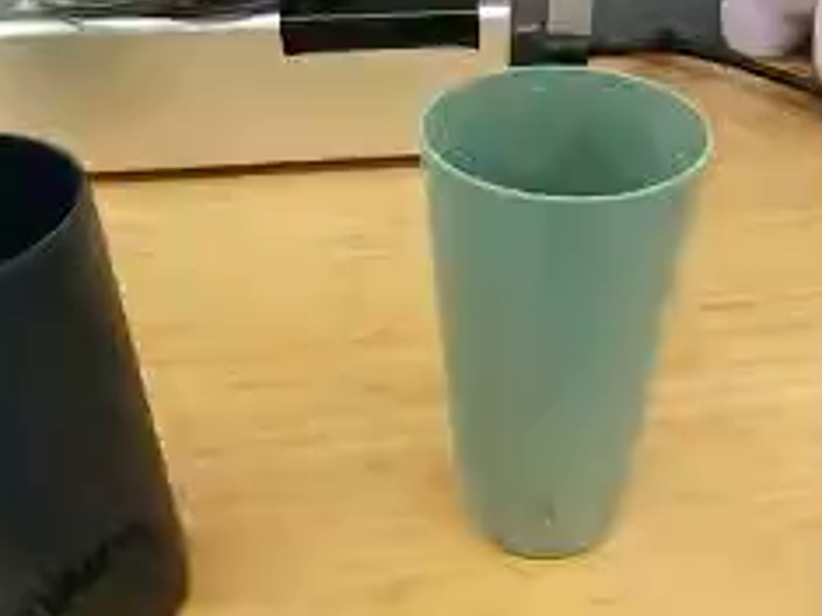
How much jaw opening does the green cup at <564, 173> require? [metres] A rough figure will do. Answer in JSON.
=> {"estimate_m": 0.07}
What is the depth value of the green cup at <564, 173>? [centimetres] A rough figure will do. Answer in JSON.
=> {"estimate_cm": 30}
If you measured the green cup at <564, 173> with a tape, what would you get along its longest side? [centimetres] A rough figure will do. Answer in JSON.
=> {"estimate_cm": 18}
